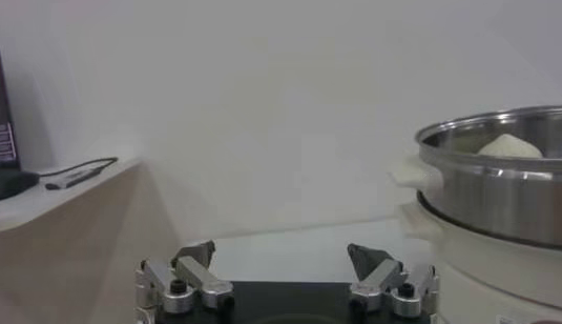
Depth reading at the spot at 111,27 (centimetres)? Answer in JSON.
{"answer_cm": 67.5}

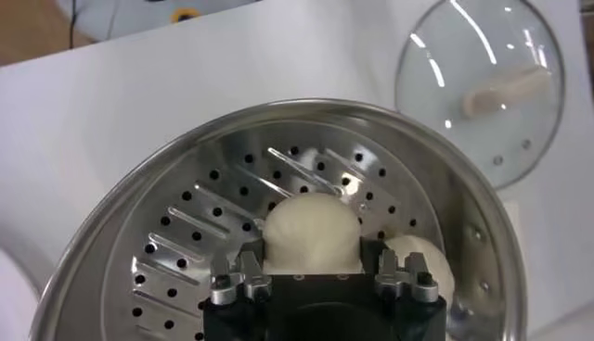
Depth reading at the spot at 384,192 (centimetres)? Answer in JSON.
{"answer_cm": 25.9}

